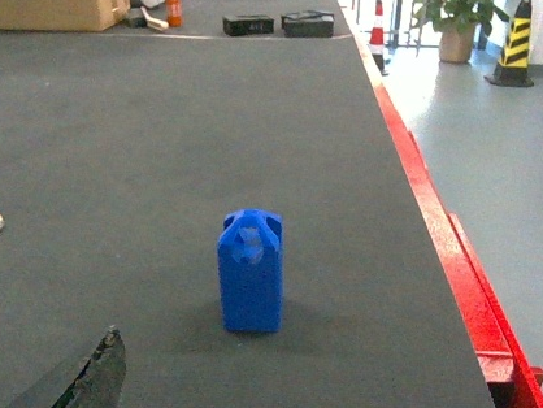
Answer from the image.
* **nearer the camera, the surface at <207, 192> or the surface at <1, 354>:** surface at <1, 354>
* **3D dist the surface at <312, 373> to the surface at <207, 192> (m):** 0.32
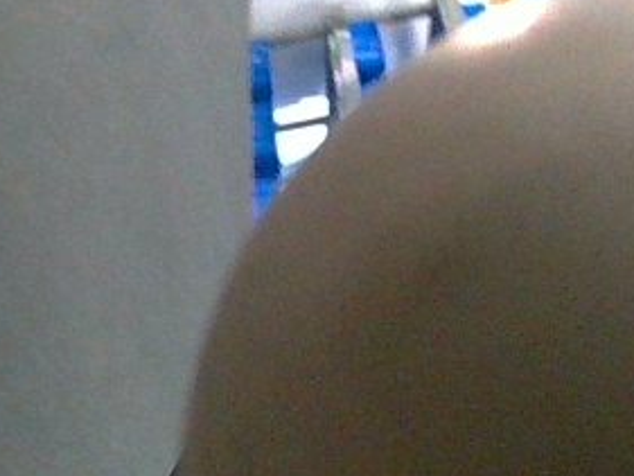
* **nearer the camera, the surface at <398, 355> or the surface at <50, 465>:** surface at <398, 355>
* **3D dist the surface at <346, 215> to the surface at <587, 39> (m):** 0.02
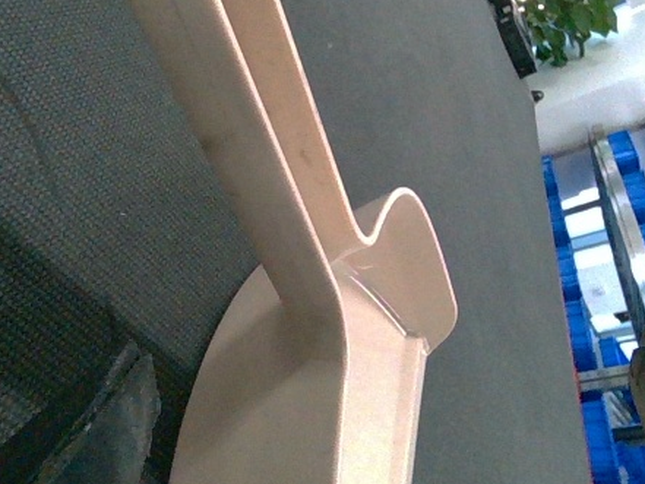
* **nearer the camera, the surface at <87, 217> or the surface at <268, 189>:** surface at <268, 189>
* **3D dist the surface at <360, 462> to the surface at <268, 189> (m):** 0.17
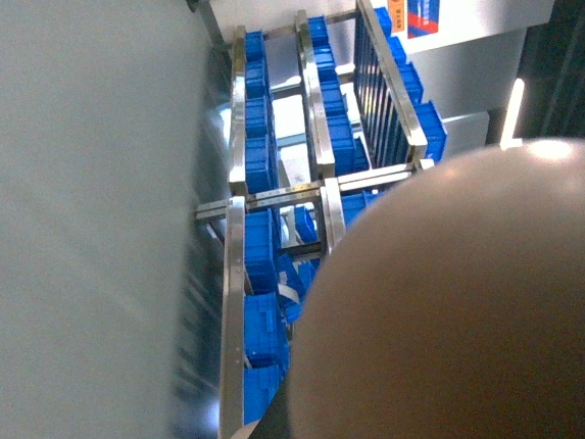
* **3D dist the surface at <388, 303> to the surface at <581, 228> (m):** 0.03
